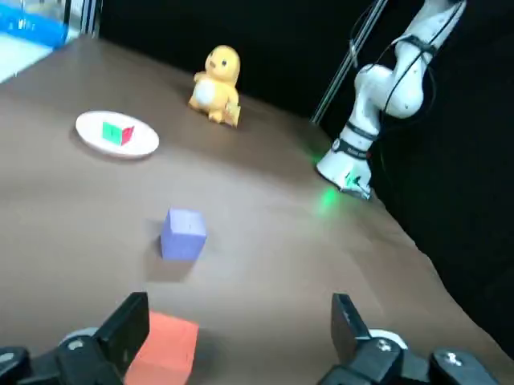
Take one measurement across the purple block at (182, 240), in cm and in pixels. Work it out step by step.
True size: about 8.5 cm
Edges: (182, 259), (184, 209)
Size in the image = sqrt((184 - 182)^2 + (259 - 209)^2) = 50 px
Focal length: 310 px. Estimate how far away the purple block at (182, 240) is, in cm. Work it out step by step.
Depth = focal length * true size / size in the image = 310 * 8.5 / 50 = 52.7 cm
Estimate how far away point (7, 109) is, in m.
0.663
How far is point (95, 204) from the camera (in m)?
0.552
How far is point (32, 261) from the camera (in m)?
0.421
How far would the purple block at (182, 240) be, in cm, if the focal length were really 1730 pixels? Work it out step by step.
Depth = focal length * true size / size in the image = 1730 * 8.5 / 50 = 294.1 cm
